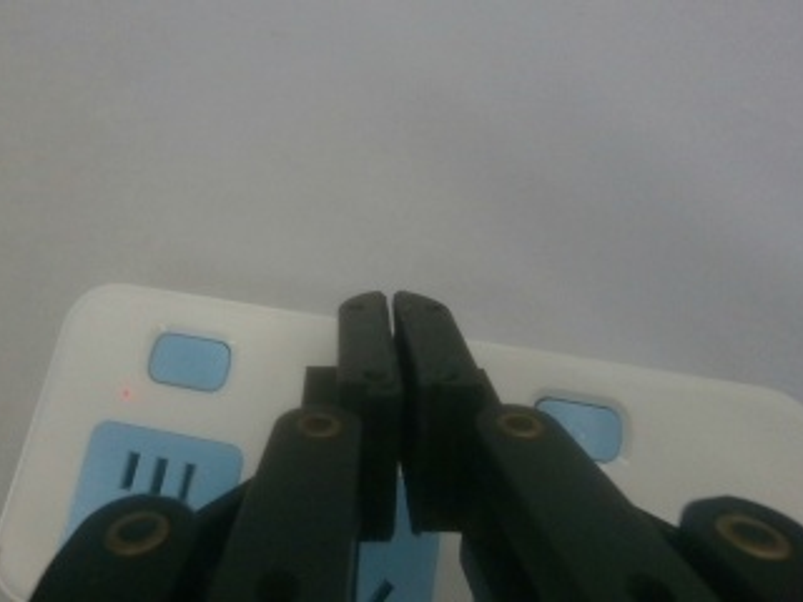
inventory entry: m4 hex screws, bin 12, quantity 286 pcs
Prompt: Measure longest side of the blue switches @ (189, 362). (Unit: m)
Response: 0.018 metres

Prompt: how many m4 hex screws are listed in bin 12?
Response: 286 pcs

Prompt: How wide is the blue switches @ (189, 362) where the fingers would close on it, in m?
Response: 0.011 metres

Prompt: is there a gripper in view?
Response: yes, there's one at the bottom of the photo.

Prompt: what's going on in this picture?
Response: a dark two-fingered gripper is held over a white panel with blue parts, which sits against a plain grey surface.

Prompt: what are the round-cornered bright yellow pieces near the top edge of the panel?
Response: they're actually light blue, not yellow, and i can't say for sure what they're for.

